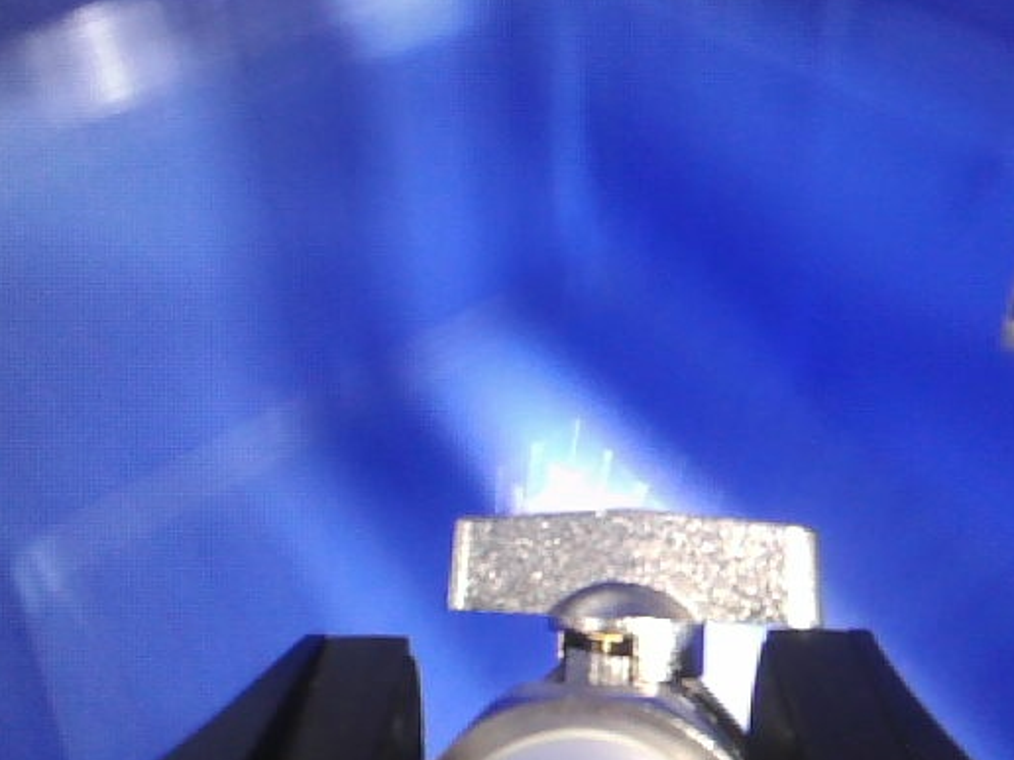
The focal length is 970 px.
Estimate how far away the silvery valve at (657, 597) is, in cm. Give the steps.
Actual size ≈ 4.9 cm
Opposite edges: (449, 597), (816, 597)
Size in pixels = 816 − 449 = 367 px
Distance from the camera = focal length × actual size ÷ size in pixels = 970 × 4.9 ÷ 367 = 13.0 cm
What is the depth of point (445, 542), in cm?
39.4
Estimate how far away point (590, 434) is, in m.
0.42
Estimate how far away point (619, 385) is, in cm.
43.1
